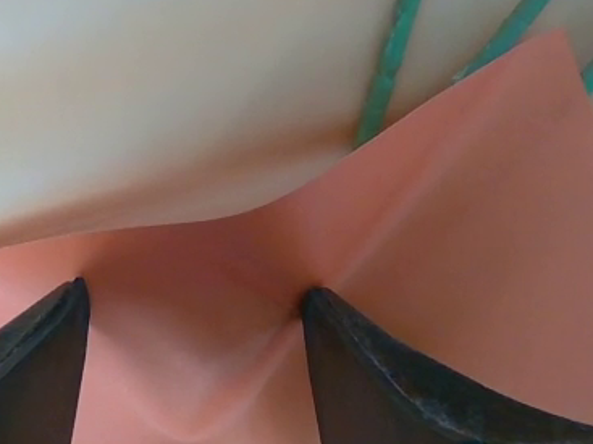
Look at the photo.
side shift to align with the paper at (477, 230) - 62 millimeters to the right
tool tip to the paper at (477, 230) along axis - 6 millimeters
